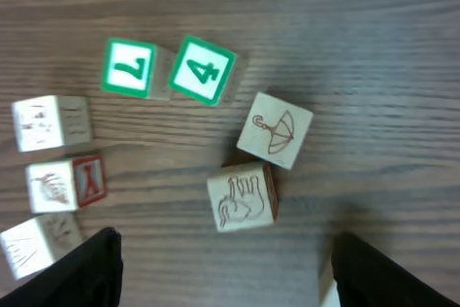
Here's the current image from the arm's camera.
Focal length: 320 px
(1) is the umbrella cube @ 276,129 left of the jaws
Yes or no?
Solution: no
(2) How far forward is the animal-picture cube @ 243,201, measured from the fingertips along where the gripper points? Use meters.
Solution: 0.059 m
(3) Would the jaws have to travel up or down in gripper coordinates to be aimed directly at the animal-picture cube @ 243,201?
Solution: down
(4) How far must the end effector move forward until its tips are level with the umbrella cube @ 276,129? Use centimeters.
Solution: 6.9 cm
